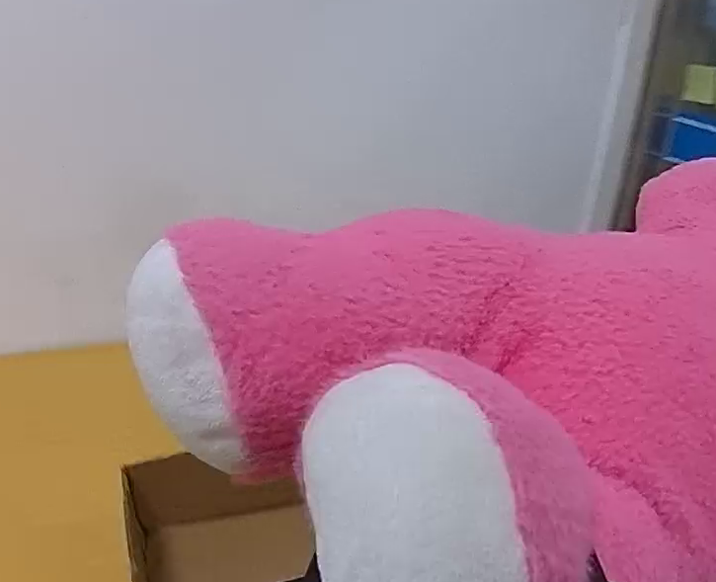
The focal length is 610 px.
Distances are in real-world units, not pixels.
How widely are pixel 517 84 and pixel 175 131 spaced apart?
0.562 m

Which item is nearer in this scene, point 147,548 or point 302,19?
point 147,548

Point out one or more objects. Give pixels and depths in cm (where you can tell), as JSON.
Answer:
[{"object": "open cardboard box", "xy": [215, 548], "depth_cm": 52.5}, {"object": "big pink plush bear", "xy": [551, 371]}]

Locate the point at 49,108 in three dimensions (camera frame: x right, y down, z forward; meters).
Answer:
(-0.430, -0.260, 0.740)

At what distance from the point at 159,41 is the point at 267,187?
0.908 feet

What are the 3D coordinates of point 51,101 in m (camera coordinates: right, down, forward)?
(-0.427, -0.268, 0.737)

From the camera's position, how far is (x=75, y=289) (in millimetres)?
848

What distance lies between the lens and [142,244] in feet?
2.833

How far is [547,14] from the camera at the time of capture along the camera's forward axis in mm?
942

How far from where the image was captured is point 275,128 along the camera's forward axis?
87.2 centimetres

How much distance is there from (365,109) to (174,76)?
29.4cm

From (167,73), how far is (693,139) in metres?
0.929

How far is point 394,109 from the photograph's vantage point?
3.032ft

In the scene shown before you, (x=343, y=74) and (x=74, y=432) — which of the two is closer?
(x=74, y=432)

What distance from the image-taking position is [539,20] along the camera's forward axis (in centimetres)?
94.0

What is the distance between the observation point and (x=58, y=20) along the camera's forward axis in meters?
0.697

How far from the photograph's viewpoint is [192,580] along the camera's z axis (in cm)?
48.4

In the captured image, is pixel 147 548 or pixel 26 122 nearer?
pixel 147 548
